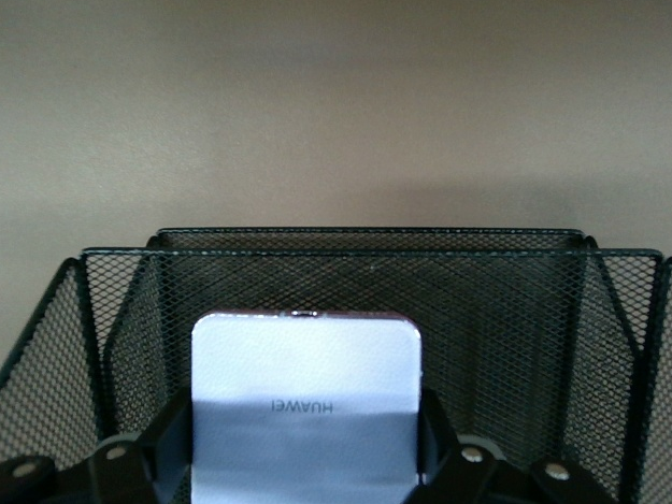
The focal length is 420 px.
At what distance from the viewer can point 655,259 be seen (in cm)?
16.7

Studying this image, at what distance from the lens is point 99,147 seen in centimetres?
23.6

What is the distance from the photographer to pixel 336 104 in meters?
0.23

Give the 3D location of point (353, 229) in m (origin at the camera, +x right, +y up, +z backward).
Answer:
(0.010, 0.013, -0.234)

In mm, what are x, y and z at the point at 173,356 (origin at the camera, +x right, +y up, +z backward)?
(-98, -63, -251)

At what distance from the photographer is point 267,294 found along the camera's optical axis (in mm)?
244

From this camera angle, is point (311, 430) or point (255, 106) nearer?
point (311, 430)

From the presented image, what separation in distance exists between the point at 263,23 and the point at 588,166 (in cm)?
19.4

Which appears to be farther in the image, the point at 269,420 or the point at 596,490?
the point at 269,420

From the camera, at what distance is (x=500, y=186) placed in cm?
23.1

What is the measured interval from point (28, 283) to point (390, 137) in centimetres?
23.3

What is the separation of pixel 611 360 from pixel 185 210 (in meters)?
0.24

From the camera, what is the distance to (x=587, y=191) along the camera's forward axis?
0.23 m

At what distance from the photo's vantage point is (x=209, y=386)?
136 millimetres

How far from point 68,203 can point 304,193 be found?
0.457 feet

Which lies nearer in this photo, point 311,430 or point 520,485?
point 520,485

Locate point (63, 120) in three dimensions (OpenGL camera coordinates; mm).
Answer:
(-154, 74, -234)

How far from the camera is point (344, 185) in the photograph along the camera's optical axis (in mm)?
234

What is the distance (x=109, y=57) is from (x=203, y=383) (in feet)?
0.64

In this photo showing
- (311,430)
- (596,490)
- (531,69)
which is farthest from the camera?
(531,69)

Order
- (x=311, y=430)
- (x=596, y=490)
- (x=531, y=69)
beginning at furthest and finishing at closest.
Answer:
(x=531, y=69) > (x=311, y=430) > (x=596, y=490)

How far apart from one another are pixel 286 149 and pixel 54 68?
13.7cm

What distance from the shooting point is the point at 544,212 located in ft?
0.76
